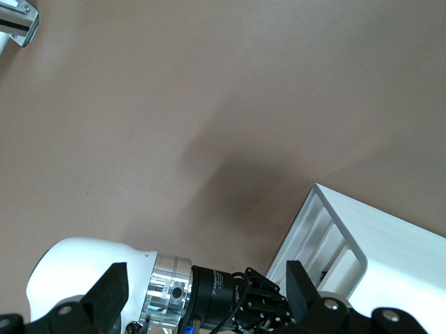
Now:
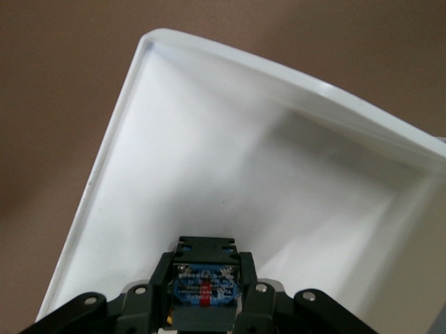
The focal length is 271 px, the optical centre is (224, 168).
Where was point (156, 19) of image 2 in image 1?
[233, 121]
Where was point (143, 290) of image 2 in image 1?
on the gripper
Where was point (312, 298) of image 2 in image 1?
on the gripper
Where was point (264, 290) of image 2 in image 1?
on the gripper
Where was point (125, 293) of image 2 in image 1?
on the gripper
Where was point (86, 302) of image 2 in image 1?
on the gripper
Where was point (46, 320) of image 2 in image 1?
on the gripper
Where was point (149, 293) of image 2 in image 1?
on the gripper
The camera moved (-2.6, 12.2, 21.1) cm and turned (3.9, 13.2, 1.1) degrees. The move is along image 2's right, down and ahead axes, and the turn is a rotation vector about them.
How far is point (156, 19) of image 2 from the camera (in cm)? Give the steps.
Match in image 1: (233, 121)
Lens distortion: small
Corrected for the turn = (233, 121) rotated by (-3.9, -13.2, -1.1) degrees = (169, 140)
Parallax in y = 140 - 19 = 121 px
Pixels from centre = 140 - 168 = -28 px
Depth = (focal length · move down - pixels from centre · move ahead) / parallax = (271 · 12.2 - (-28) · 21.1) / 121 = (3306.2 - (-590.8)) / 121 = 3897 / 121 = 32.2 cm
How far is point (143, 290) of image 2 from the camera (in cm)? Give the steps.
Match in image 1: it moves with the camera, so can't triangulate
Depth ≈ 11.6 cm
